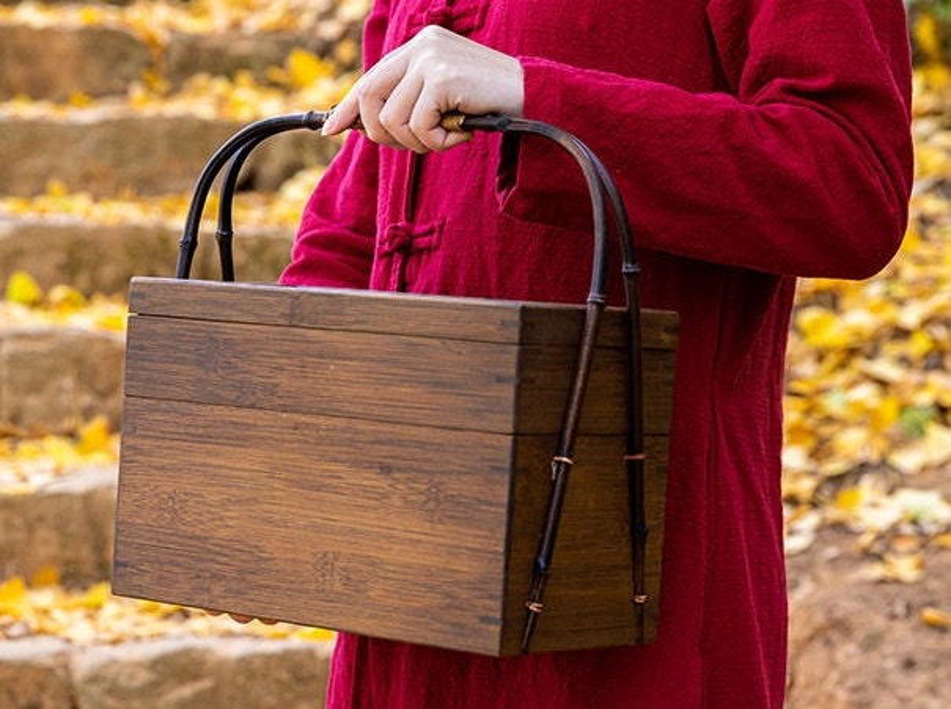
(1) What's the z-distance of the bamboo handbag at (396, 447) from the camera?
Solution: 1.61 metres
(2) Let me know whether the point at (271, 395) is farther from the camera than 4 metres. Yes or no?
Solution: no
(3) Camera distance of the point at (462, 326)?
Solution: 1.57 metres
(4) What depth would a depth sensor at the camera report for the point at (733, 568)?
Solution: 1.75 metres
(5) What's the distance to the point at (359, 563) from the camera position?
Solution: 1.63 metres
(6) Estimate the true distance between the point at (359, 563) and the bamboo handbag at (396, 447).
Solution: 0.08 metres
